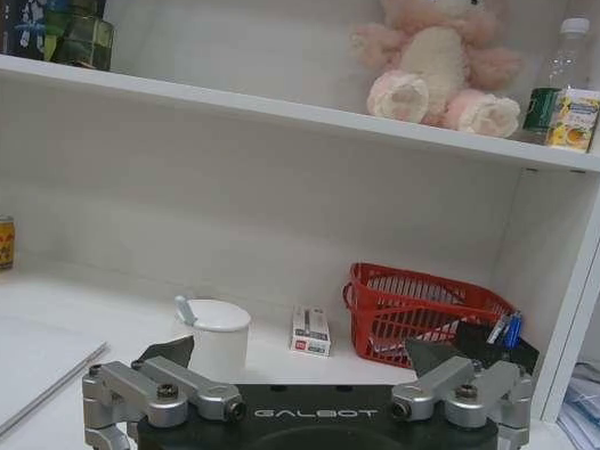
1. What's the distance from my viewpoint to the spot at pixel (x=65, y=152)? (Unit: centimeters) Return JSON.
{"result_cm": 84.1}
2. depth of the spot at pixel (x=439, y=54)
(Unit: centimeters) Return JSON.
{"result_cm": 65.1}
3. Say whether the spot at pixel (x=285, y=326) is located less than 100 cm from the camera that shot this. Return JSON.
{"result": true}
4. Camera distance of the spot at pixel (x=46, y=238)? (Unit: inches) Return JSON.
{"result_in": 34.2}
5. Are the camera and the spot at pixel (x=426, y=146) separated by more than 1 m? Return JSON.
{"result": false}
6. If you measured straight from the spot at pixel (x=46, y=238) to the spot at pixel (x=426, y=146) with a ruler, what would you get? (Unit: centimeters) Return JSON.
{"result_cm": 73.6}
